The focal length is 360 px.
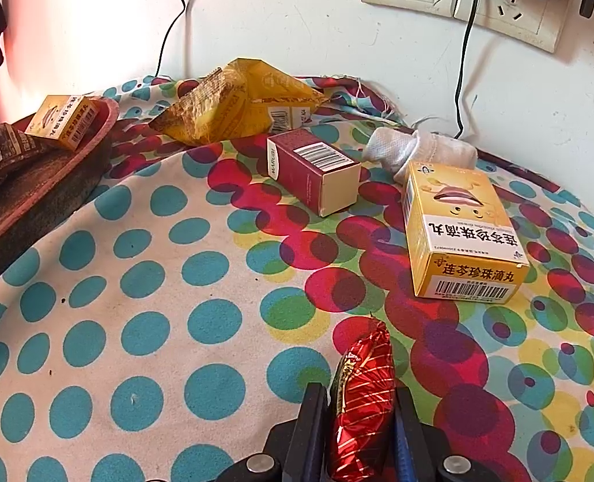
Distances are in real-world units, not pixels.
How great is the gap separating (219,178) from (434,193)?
13.8 centimetres

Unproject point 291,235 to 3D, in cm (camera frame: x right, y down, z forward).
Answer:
(-0.3, -0.3, 19.4)

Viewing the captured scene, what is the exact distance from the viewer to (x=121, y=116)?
0.365 m

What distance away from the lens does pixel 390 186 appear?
0.233m

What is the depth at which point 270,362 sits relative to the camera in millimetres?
135

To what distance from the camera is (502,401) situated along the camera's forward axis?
115 millimetres

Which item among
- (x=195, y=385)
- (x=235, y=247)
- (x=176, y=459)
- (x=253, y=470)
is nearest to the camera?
(x=253, y=470)

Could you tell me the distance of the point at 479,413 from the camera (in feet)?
0.370

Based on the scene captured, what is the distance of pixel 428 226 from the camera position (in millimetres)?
153

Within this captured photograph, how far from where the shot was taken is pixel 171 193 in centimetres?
22.1

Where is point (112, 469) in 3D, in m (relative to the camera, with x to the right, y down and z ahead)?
(-0.074, 0.079, 0.099)

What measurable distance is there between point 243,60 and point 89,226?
0.164 m

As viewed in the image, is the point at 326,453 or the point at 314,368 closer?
the point at 326,453

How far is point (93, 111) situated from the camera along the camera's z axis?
304 mm

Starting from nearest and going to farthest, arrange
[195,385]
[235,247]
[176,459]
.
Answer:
1. [176,459]
2. [195,385]
3. [235,247]

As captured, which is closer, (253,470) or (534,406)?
(253,470)

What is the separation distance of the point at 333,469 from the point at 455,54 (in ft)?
0.999

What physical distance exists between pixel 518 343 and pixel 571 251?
107 mm

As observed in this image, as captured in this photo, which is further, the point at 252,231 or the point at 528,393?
the point at 252,231

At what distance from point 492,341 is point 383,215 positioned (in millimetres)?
98

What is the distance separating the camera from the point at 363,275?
170 millimetres

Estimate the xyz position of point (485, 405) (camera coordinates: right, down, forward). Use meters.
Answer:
(0.074, 0.064, 0.115)

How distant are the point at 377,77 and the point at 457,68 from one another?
0.077 meters
